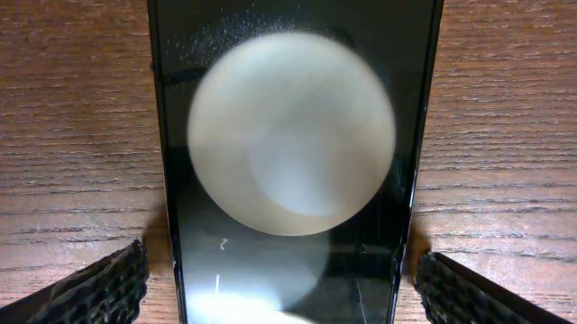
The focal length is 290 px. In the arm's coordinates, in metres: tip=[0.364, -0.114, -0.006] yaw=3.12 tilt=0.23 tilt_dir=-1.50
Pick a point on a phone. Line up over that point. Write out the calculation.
Phone: pixel (321, 277)
Going straight down, the gripper lands at: (286, 263)
Offset right in the picture: about 0.012 m
Offset up in the picture: about -0.005 m
Picture right, in the arm's axes = (cos(yaw), sin(yaw)) = (cos(3.12), sin(3.12)) = (-1.000, 0.022)
Picture up, in the arm's axes = (-sin(yaw), cos(yaw)) = (-0.022, -1.000)
Move = offset right * picture right + offset up * picture up = 0.012 * (-1.000, 0.022) + (-0.005) * (-0.022, -1.000) = (-0.012, 0.005) m
Goal = tip + move = (0.364, -0.114) + (-0.012, 0.005) = (0.352, -0.109) m
Length of the move = sqrt((-0.012)^2 + 0.005^2) = 0.013 m
Lined up before the move (within 0.02 m)? 0.013 < 0.02, so yes
